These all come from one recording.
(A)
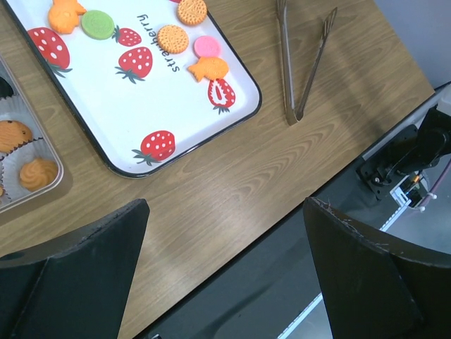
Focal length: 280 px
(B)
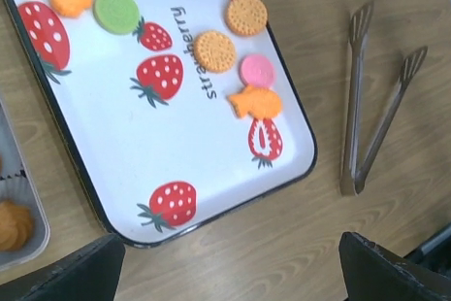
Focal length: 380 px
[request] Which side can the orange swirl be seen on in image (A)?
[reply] left
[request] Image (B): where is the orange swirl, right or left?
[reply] left
